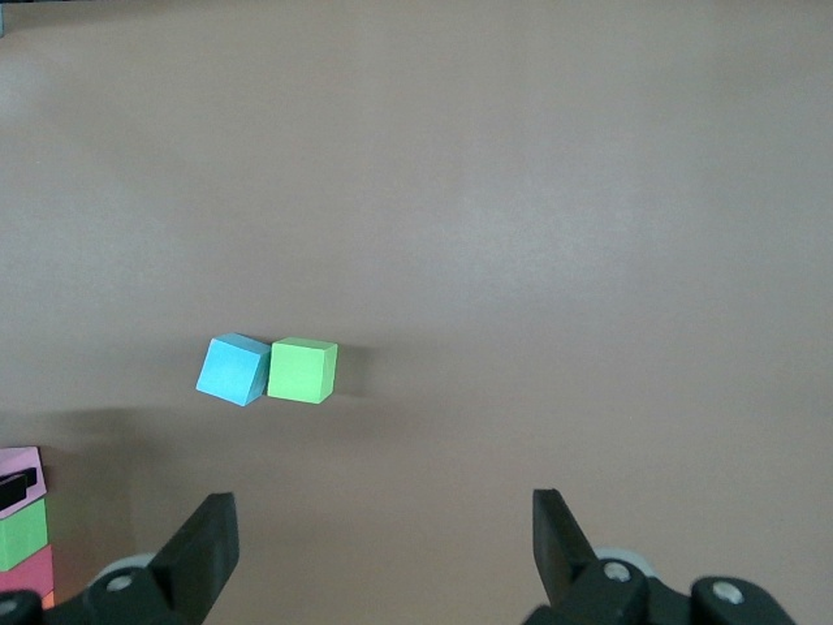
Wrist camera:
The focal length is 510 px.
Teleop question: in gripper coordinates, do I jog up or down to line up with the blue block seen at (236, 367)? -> You'd move down.
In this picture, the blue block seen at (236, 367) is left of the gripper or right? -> Left, judging by the image.
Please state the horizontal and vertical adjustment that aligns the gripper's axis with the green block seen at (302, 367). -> Go 11.3 cm left and 4.3 cm down.
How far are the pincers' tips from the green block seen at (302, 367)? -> The gap is 40.3 cm.
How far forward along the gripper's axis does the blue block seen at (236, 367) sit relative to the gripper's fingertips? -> 38.9 cm or so.
